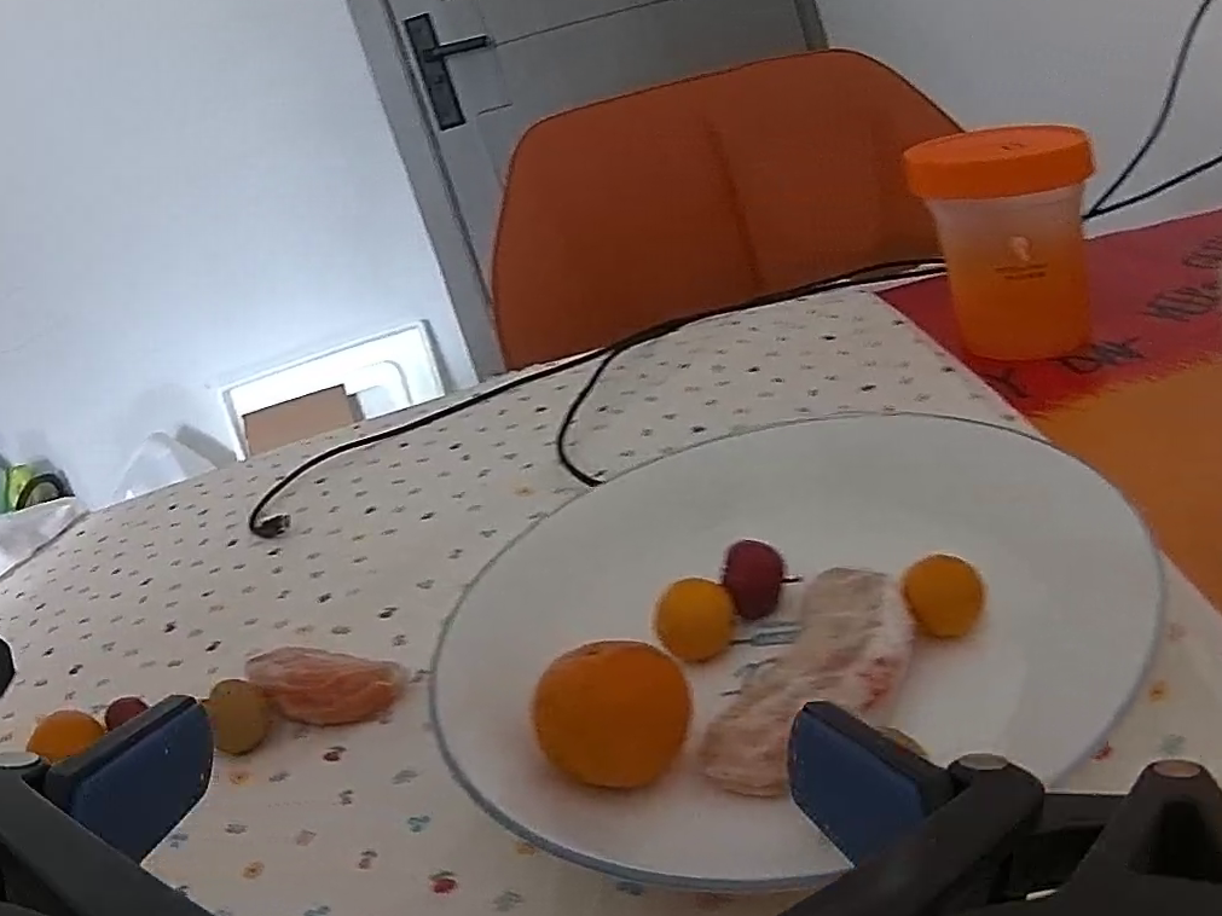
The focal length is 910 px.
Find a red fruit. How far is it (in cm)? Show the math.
Position in the image: (752, 574)
Edge pixels: (736, 541), (773, 612)
Apparent size = √((773 − 736)² + (612 − 541)²) = 80 px
Actual size ≈ 2.6 cm
Depth = focal length × actual size / apparent size = 910 × 2.6 / 80 = 29.6 cm
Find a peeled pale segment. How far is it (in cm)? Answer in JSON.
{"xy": [808, 671], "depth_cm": 22.7}
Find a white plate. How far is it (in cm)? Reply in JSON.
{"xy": [1064, 538], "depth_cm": 22.6}
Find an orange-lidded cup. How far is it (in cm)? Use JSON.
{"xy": [1008, 237], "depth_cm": 37.1}
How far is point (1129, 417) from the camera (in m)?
0.321
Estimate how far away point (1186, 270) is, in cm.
42.8
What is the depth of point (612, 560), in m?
0.309
